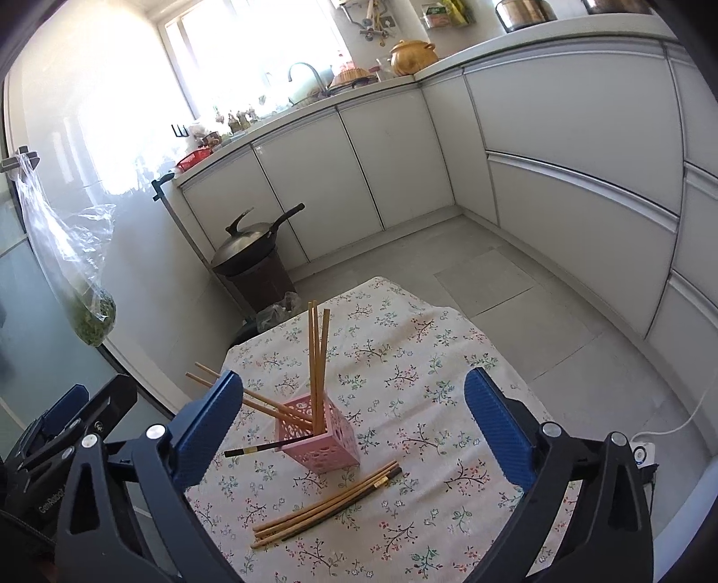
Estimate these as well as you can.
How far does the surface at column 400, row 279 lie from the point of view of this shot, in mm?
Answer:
I'd estimate 1134 mm.
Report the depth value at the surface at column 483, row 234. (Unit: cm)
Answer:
The depth is 116.4 cm.
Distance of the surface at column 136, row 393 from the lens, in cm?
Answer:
It's 11.2 cm away.
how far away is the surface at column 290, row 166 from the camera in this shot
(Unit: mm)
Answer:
The camera is 1106 mm from the surface at column 290, row 166.
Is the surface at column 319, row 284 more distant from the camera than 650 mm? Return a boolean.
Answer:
True
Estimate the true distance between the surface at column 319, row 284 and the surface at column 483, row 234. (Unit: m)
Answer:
Estimated: 0.824 m.
